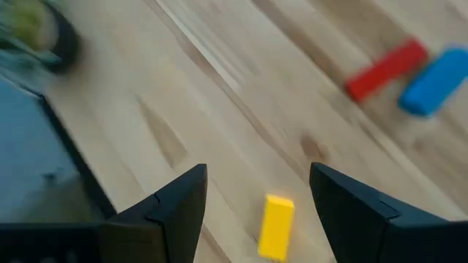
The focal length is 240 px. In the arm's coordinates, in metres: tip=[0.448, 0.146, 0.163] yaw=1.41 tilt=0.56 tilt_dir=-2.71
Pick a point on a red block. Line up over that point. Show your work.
Red block: pixel (408, 57)
Where the gripper would land: (295, 163)
Gap right in the picture ~ 0.111 m
Gap up in the picture ~ 0.103 m
Picture right, in the arm's axes = (cos(yaw), sin(yaw)) = (cos(1.41), sin(1.41)) = (0.160, 0.987)
Picture up, in the arm's axes = (-sin(yaw), cos(yaw)) = (-0.987, 0.160)
Move = gap right * picture right + gap up * picture up = 0.111 * (0.160, 0.987) + 0.103 * (-0.987, 0.160) = (-0.084, 0.126) m
New position = tip + move = (0.448, 0.146) + (-0.084, 0.126) = (0.364, 0.272) m
Length of the move = sqrt((-0.084)**2 + 0.126**2) = 0.151 m
Lined up before moving (within 0.02 m)? 0.151 >= 0.02, so no
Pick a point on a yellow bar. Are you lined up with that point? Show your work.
Yellow bar: pixel (278, 215)
Where the gripper would land: (295, 163)
Gap right in the picture ~ -0.017 m
Gap up in the picture ~ -0.055 m
Picture right, in the arm's axes = (cos(yaw), sin(yaw)) = (cos(1.41), sin(1.41)) = (0.160, 0.987)
Picture up, in the arm's axes = (-sin(yaw), cos(yaw)) = (-0.987, 0.160)
Move = gap right * picture right + gap up * picture up = -0.017 * (0.160, 0.987) + (-0.055) * (-0.987, 0.160) = (0.052, -0.026) m
New position = tip + move = (0.448, 0.146) + (0.052, -0.026) = (0.500, 0.120) m
Length of the move = sqrt(0.052**2 + (-0.026)**2) = 0.058 m
Lined up (within 0.02 m)? 0.058 >= 0.02, so no
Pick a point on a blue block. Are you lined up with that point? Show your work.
Blue block: pixel (423, 98)
Where the gripper would land: (295, 163)
Gap right in the picture ~ 0.116 m
Gap up in the picture ~ 0.059 m
Picture right, in the arm's axes = (cos(yaw), sin(yaw)) = (cos(1.41), sin(1.41)) = (0.160, 0.987)
Picture up, in the arm's axes = (-sin(yaw), cos(yaw)) = (-0.987, 0.160)
Move = gap right * picture right + gap up * picture up = 0.116 * (0.160, 0.987) + 0.059 * (-0.987, 0.160) = (-0.040, 0.124) m
New position = tip + move = (0.448, 0.146) + (-0.040, 0.124) = (0.408, 0.270) m
Length of the move = sqrt((-0.040)**2 + 0.124**2) = 0.130 m
Lined up (within 0.02 m)? 0.130 >= 0.02, so no
